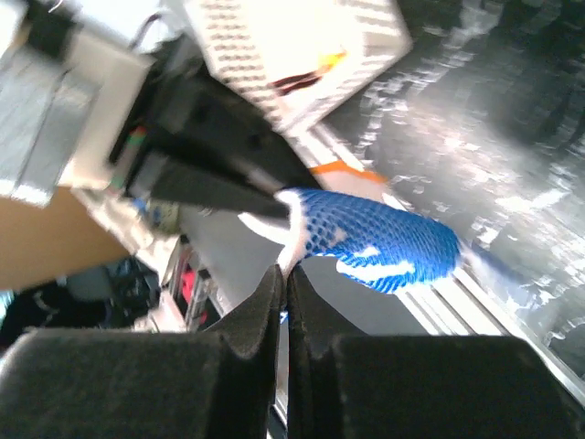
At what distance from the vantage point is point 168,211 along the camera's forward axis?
0.877 m

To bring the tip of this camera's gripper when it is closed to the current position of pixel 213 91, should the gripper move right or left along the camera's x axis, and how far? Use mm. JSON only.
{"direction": "left", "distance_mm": 31}

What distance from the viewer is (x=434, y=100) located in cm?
33.0

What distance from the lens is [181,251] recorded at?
899 mm

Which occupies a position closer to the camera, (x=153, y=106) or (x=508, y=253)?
(x=153, y=106)

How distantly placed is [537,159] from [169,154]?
0.276 meters

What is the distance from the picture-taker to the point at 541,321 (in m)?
0.309

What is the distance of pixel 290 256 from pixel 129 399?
110 mm

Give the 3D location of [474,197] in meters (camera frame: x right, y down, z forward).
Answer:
(0.166, -0.024, 0.325)

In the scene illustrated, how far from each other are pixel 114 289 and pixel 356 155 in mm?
2681

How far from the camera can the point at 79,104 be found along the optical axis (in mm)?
109

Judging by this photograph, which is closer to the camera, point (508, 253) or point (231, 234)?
point (508, 253)

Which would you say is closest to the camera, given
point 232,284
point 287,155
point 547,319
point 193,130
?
point 193,130

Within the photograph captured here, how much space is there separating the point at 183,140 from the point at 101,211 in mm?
766

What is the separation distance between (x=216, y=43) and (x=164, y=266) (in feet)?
1.749

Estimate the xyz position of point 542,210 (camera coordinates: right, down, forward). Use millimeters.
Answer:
(201, -10, 286)

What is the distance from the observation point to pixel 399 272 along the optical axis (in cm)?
17.3

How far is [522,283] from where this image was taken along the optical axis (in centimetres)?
31.3

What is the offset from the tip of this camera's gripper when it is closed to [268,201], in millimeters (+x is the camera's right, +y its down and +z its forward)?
(-11, -31, 41)

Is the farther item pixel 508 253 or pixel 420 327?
pixel 420 327

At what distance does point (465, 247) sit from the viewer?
1.133ft

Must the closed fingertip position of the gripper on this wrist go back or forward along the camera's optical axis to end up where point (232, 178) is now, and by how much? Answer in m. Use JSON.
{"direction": "forward", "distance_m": 0.030}

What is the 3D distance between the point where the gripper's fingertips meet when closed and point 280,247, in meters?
0.447

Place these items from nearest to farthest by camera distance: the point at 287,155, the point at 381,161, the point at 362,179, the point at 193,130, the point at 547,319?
1. the point at 193,130
2. the point at 287,155
3. the point at 547,319
4. the point at 381,161
5. the point at 362,179

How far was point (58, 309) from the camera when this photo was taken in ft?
7.640

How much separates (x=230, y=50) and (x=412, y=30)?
24.1cm

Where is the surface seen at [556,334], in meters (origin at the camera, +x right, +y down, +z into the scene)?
(0.225, 0.095, 0.303)
